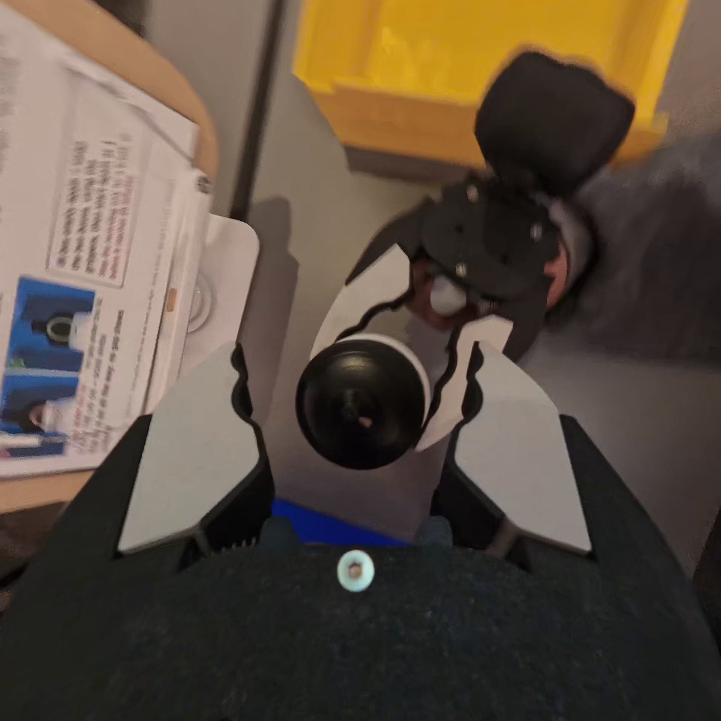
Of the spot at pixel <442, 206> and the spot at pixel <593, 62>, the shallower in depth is the spot at pixel <442, 206>.
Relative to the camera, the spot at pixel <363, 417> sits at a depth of 13 cm.
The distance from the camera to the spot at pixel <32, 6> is 17 cm.
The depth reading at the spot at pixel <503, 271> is 17 cm.
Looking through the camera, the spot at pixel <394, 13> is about 32 cm away.
